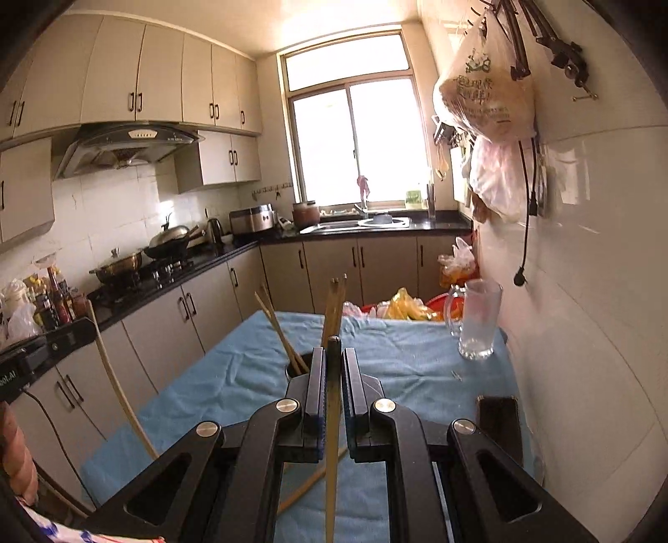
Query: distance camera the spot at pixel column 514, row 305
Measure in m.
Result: 0.66m
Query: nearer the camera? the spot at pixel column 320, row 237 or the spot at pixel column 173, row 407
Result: The spot at pixel column 173, row 407
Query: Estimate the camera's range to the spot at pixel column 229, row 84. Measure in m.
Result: 1.46m
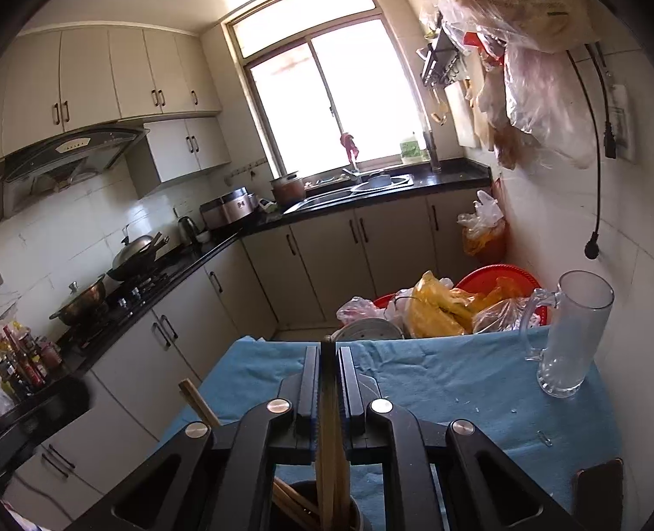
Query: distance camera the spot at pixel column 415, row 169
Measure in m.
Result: 1.58m
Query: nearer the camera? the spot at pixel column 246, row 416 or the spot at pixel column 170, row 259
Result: The spot at pixel column 246, row 416
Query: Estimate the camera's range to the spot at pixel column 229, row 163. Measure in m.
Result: 1.93m
